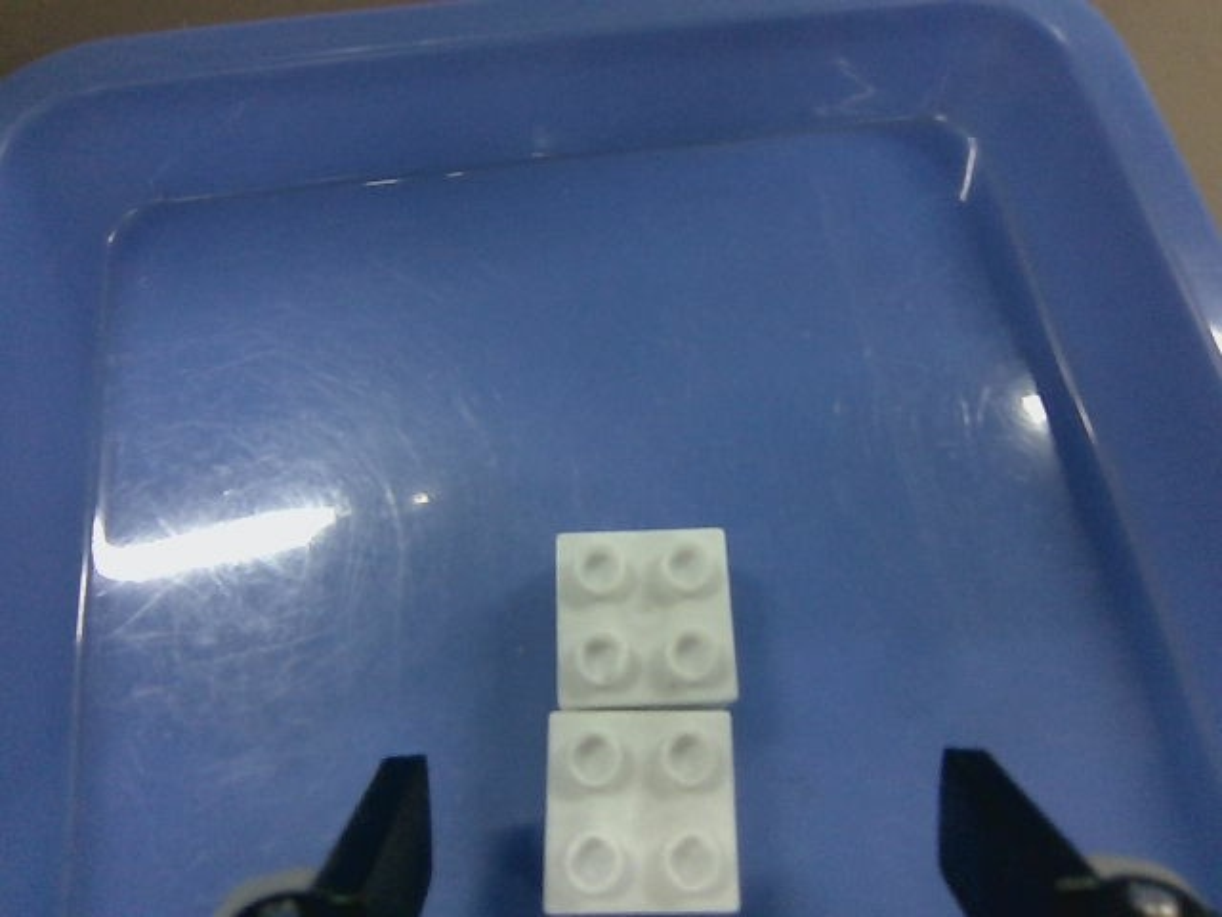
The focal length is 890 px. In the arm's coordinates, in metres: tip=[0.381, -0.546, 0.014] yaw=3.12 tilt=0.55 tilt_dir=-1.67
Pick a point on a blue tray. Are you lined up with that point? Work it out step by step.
Blue tray: pixel (392, 297)
Going straight down, the gripper lands at: (680, 778)
Error right in the picture ≈ -0.062 m
Error up in the picture ≈ 0.110 m
Picture right, in the arm's axes = (cos(yaw), sin(yaw)) = (cos(3.12), sin(3.12)) = (-1.000, 0.022)
Picture up, in the arm's axes = (-sin(yaw), cos(yaw)) = (-0.022, -1.000)
Move = error right · picture right + error up · picture up = -0.062 · (-1.000, 0.022) + 0.110 · (-0.022, -1.000) = (0.060, -0.111) m
Target = tip + move = (0.381, -0.546) + (0.060, -0.111) = (0.441, -0.657) m
Distance to move = √(0.060² + (-0.111)²) = 0.126 m
Lined up (within 0.02 m)? 0.126 ≥ 0.02, so no
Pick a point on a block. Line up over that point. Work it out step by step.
Block: pixel (642, 835)
Going straight down, the gripper lands at: (680, 778)
Error right in the picture ≈ -0.008 m
Error up in the picture ≈ -0.009 m
Picture right, in the arm's axes = (cos(yaw), sin(yaw)) = (cos(3.12), sin(3.12)) = (-1.000, 0.022)
Picture up, in the arm's axes = (-sin(yaw), cos(yaw)) = (-0.022, -1.000)
Move = error right · picture right + error up · picture up = -0.008 · (-1.000, 0.022) + (-0.009) · (-0.022, -1.000) = (0.008, 0.009) m
Target = tip + move = (0.381, -0.546) + (0.008, 0.009) = (0.389, -0.537) m
Distance to move = √(0.008² + 0.009²) = 0.012 m
Lined up to begin with (within 0.02 m)? 0.012 < 0.02, so yes
